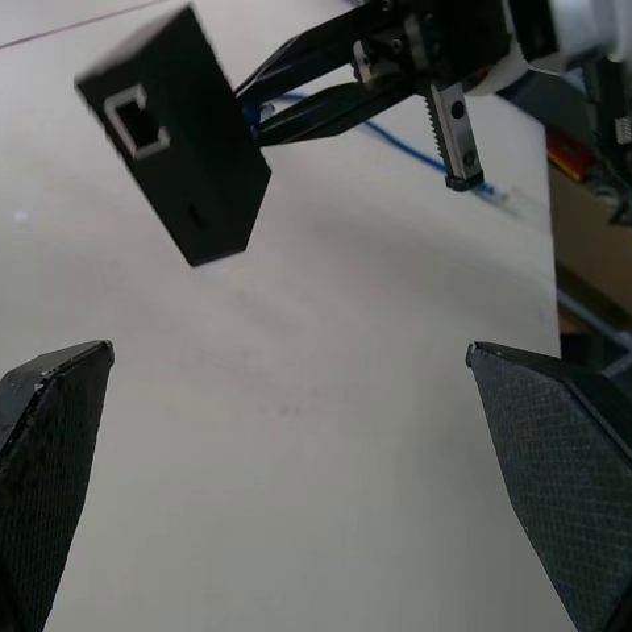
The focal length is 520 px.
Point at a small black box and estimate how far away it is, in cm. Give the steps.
Location: (159, 95)
Opposite edges: (130, 39), (236, 252)
Size in the image = √((236 − 130)² + (252 − 39)²) = 238 px
Physical size ≈ 6.1 cm
Distance = focal length × physical size / size in the image = 520 × 6.1 / 238 = 13.3 cm
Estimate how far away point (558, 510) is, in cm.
7.3
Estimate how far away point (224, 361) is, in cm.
22.5
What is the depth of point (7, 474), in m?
0.06
